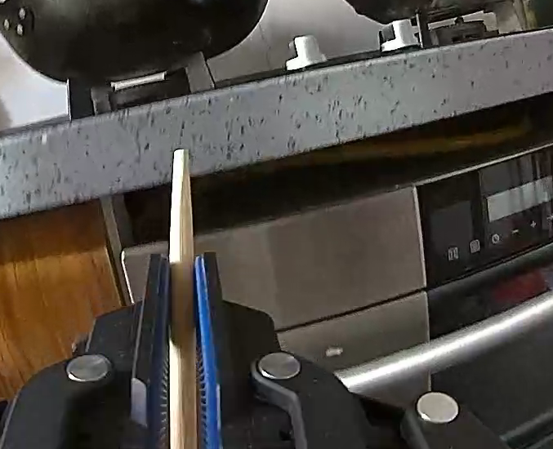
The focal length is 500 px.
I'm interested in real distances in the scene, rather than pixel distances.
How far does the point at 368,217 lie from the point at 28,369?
0.825 ft

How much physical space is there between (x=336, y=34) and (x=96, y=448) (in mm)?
897

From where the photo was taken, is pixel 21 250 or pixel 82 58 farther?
pixel 82 58

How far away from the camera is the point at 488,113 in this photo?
17.43 inches

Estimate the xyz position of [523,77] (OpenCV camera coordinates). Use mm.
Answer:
(175, -92, 307)

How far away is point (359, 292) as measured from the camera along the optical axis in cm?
34.2

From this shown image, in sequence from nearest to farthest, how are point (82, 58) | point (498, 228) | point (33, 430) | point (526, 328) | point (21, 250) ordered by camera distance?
point (33, 430)
point (21, 250)
point (526, 328)
point (498, 228)
point (82, 58)

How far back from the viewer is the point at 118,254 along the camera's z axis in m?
0.31

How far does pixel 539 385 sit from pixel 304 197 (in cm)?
29.1

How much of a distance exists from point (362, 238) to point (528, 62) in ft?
0.56

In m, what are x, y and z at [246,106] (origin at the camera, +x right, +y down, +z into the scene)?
(-0.016, -0.065, 0.273)

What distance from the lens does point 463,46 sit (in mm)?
295

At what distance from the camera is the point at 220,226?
32.0 centimetres

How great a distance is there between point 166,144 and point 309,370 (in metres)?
0.21

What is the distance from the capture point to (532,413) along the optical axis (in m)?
0.41

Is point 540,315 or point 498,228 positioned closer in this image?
point 540,315

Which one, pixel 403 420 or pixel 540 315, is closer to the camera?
pixel 403 420

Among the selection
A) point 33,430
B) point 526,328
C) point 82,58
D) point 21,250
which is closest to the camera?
point 33,430

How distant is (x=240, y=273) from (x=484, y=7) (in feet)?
1.63

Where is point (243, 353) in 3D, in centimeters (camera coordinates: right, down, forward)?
(-0.6, 2.4, 9.0)

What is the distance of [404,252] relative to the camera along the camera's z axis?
1.125 feet

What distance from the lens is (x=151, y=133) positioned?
0.27 metres

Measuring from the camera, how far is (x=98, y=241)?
0.30 m
